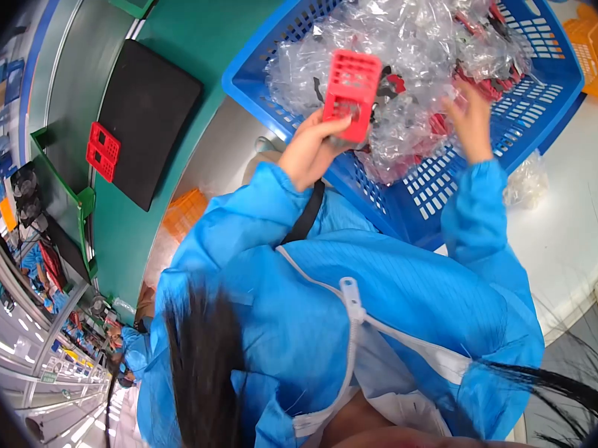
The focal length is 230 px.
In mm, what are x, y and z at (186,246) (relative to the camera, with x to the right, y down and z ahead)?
(-157, 31, 294)

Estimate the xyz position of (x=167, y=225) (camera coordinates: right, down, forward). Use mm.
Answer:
(-655, 12, 1016)

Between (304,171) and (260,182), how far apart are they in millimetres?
59

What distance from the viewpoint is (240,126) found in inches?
37.26

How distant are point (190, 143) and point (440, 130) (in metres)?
0.618

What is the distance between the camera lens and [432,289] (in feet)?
0.509

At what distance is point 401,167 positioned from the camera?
58.7cm

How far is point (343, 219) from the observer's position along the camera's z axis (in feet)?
1.158

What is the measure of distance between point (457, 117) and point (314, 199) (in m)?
0.274

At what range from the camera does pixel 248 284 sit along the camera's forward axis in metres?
0.193

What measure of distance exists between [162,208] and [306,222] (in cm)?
40.7

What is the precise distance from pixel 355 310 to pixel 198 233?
241 mm

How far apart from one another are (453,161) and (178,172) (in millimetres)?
651

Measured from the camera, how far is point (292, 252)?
0.244m

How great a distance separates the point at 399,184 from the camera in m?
0.580

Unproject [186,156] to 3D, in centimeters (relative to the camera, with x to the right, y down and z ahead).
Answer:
(-24.7, -14.6, 44.6)

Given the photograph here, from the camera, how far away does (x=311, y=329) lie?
0.445ft

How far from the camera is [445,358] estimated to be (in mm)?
90
